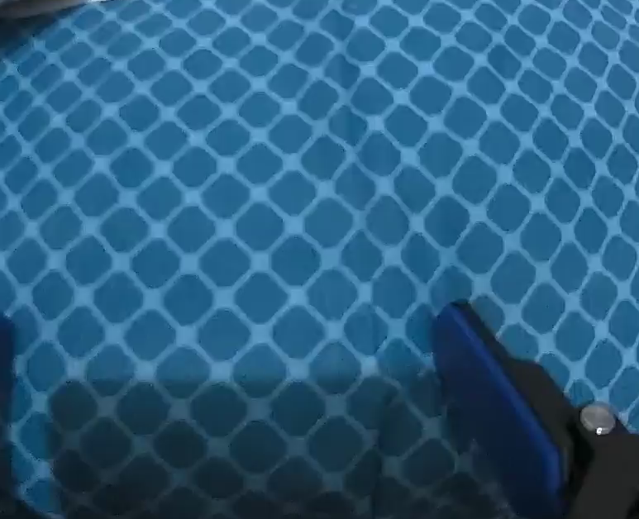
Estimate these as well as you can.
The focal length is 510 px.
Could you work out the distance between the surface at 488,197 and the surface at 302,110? approx. 0.053 m
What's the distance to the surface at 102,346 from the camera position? approx. 0.108 m
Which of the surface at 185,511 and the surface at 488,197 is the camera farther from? the surface at 488,197
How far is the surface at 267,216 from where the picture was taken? approx. 0.120 m
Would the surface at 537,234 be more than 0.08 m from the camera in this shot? yes
